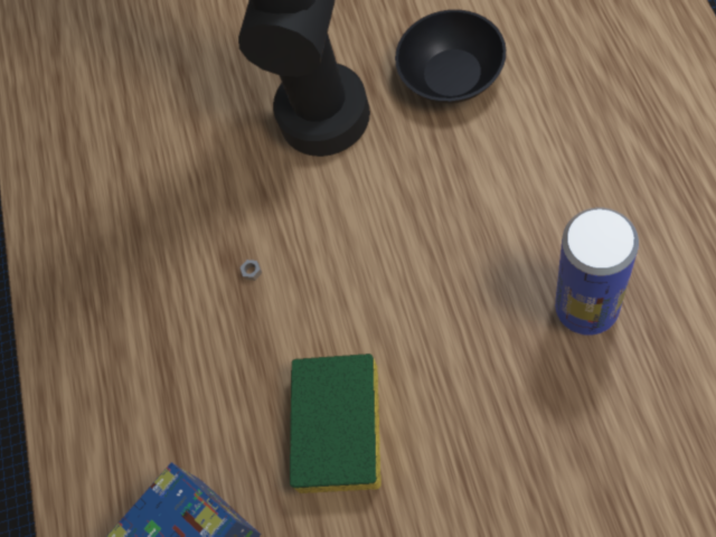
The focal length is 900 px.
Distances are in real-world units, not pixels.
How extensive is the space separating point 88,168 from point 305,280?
25.7 cm

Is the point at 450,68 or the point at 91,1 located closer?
the point at 450,68

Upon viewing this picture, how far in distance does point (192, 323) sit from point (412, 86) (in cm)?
29.3

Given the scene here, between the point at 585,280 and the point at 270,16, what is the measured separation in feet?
1.015

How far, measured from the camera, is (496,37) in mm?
839

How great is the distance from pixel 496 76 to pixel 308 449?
1.225 ft

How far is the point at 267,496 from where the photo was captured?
0.728m

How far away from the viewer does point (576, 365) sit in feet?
2.393

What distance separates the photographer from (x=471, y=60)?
2.824 feet

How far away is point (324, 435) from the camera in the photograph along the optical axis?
709 mm

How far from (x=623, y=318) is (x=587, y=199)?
114 millimetres

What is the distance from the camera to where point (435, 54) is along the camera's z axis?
87.0cm

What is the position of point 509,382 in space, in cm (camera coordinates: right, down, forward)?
(12.4, 9.3, 73.3)

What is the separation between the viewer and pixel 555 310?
75.1cm

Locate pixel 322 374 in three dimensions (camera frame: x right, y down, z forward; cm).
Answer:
(-2.9, 8.6, 73.0)

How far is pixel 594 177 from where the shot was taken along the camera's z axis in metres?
0.795

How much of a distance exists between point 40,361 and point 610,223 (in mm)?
508

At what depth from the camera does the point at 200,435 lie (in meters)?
0.757

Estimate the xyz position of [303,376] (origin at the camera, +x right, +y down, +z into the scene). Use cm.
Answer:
(-4.4, 8.8, 73.2)

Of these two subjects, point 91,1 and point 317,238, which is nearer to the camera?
point 317,238
